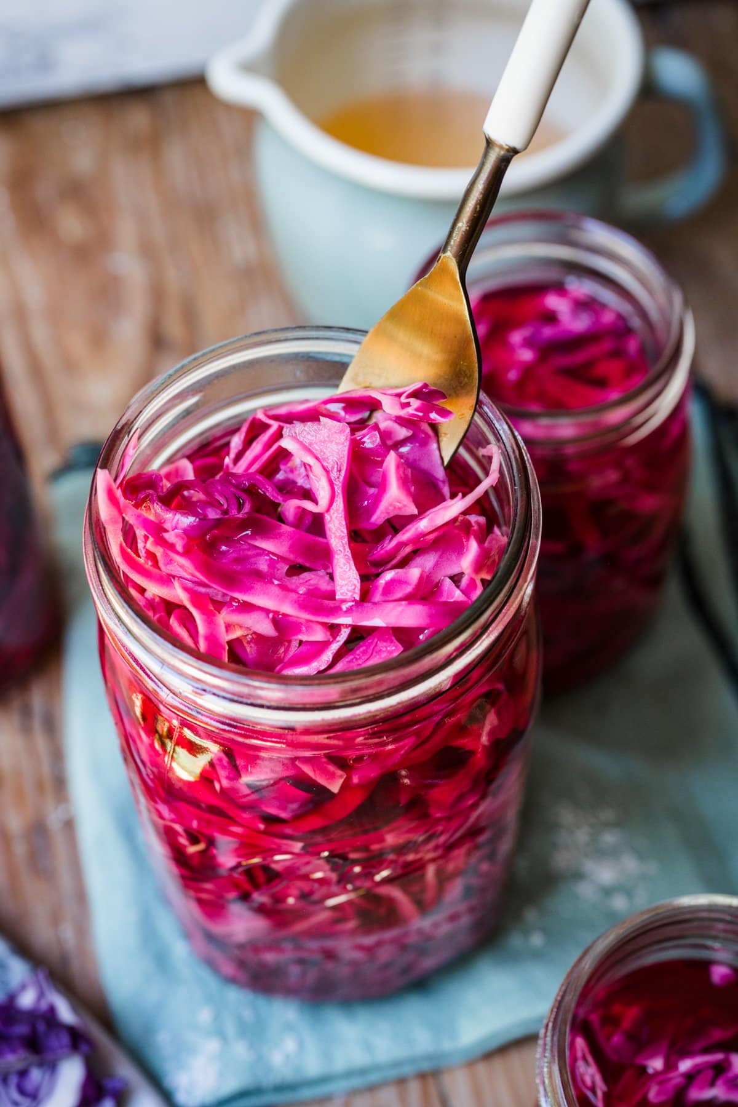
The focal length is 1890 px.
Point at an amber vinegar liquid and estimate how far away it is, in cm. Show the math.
Pixel: (420, 127)
Opposite edges: (319, 121), (560, 134)
Apparent span = √((560 − 319)² + (134 − 121)²) = 241 px
Real span ≈ 7.6 cm
Distance = focal length × real span ÷ apparent span = 1890 × 7.6 ÷ 241 = 59.6 cm
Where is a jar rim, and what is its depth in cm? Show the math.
Pixel: (322, 682)
Opposite edges: (87, 513), (534, 549)
Apparent span = √((534 − 87)² + (549 − 513)²) = 448 px
Real span ≈ 8.9 cm
Distance = focal length × real span ÷ apparent span = 1890 × 8.9 ÷ 448 = 37.5 cm
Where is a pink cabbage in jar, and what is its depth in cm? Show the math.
Pixel: (301, 607)
Opposite edges: (301, 403), (345, 996)
Apparent span = √((345 − 301)² + (996 − 403)²) = 595 px
Real span ≈ 12.2 cm
Distance = focal length × real span ÷ apparent span = 1890 × 12.2 ÷ 595 = 38.8 cm
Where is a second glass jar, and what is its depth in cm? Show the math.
Pixel: (601, 441)
Opposite edges: (588, 218), (611, 663)
Apparent span = √((611 − 588)² + (663 − 218)²) = 446 px
Real span ≈ 11.4 cm
Distance = focal length × real span ÷ apparent span = 1890 × 11.4 ÷ 446 = 48.3 cm
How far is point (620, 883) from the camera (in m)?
0.490
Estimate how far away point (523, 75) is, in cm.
37.2
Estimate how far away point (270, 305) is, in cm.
61.7
